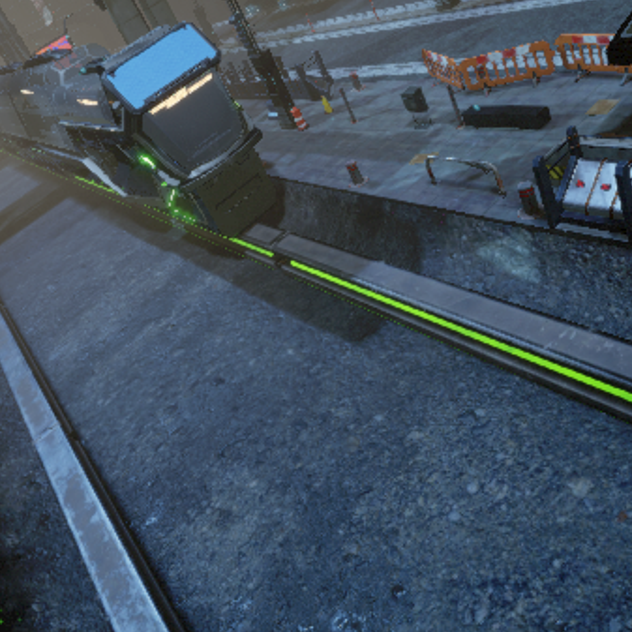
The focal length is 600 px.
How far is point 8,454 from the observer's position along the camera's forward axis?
12.8 metres

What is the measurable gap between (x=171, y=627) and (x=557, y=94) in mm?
12336

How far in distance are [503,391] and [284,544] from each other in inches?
154

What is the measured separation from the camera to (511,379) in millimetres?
9768

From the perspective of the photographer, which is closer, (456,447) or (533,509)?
(533,509)

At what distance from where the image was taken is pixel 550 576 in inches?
300

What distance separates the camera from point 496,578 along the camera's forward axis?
25.6 feet

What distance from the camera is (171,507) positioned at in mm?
10391

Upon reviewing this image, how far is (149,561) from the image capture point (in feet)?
32.0

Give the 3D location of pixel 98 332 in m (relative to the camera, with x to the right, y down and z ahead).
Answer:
(-5.98, 0.45, 15.84)

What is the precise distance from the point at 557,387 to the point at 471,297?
1.87m

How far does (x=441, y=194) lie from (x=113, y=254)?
38.9 feet

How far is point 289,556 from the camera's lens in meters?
8.95

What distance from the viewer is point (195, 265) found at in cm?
1650

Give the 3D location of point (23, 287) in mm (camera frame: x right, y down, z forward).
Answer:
(-10697, -994, 20572)

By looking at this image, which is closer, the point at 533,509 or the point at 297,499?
the point at 533,509

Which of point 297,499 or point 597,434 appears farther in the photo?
point 297,499

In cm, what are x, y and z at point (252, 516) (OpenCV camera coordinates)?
(-106, 303, 966)

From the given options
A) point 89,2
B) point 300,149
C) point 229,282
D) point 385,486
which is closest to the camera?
point 385,486

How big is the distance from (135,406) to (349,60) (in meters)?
14.7

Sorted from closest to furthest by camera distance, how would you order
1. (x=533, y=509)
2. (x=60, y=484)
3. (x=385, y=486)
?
(x=533, y=509) < (x=385, y=486) < (x=60, y=484)

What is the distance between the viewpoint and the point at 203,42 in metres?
13.1

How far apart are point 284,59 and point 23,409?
1866 centimetres
